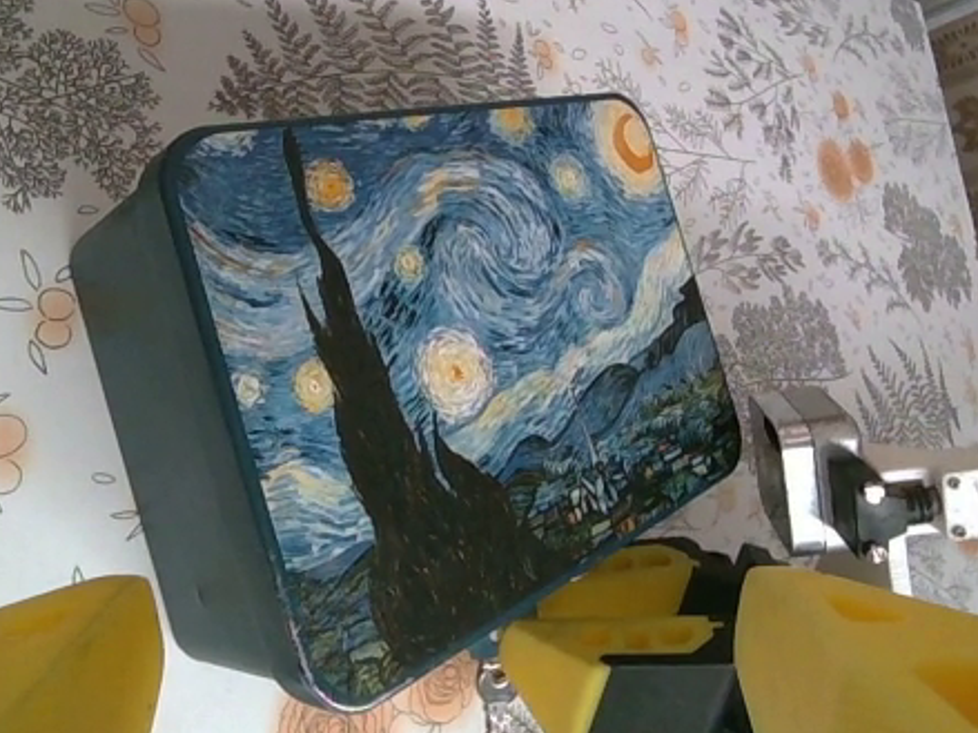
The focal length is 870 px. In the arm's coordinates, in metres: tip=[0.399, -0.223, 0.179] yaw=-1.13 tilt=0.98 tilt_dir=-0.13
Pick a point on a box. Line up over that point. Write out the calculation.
Box: at (408, 353)
Where the gripper would land: (38, 598)
Gap right in the image ~ 0.056 m
Gap up in the image ~ 0.055 m
Image right, in the arm's axes = (cos(yaw), sin(yaw)) = (cos(-1.13), sin(-1.13)) = (0.427, -0.904)
Image up, in the arm's axes = (-sin(yaw), cos(yaw)) = (0.904, 0.427)
Move = gap right * image right + gap up * image up = 0.056 * (0.427, -0.904) + 0.055 * (0.904, 0.427) = (0.074, -0.027) m
New position = tip + move = (0.399, -0.223) + (0.074, -0.027) = (0.473, -0.250) m
Length of the move = sqrt(0.074**2 + (-0.027)**2) = 0.079 m
Lined up before moving (within 0.02 m)? 0.079 >= 0.02, so no
